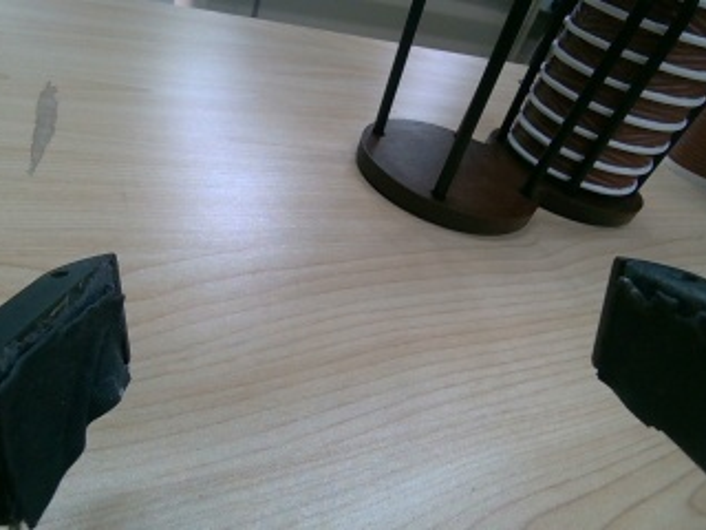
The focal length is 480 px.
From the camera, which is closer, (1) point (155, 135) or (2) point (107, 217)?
(2) point (107, 217)

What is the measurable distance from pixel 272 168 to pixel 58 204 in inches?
4.05

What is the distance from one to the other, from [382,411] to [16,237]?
13.7 cm

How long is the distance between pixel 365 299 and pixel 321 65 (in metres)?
0.277

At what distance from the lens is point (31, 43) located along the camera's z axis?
272mm

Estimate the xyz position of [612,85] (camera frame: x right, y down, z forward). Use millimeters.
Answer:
(135, -95, 263)

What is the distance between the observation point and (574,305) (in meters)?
0.229

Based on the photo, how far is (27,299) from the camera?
0.065 meters

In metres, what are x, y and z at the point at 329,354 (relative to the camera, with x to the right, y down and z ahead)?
(-0.008, 0.030, 0.161)

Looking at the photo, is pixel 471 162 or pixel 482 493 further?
pixel 471 162

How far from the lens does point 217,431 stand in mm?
127

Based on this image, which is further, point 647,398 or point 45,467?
point 647,398

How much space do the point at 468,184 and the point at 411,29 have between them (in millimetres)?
87

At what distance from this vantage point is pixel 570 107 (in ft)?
0.925

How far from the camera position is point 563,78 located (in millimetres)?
282

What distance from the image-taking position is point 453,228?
248mm

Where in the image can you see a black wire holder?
[444,184]

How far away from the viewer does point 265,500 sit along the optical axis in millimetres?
118
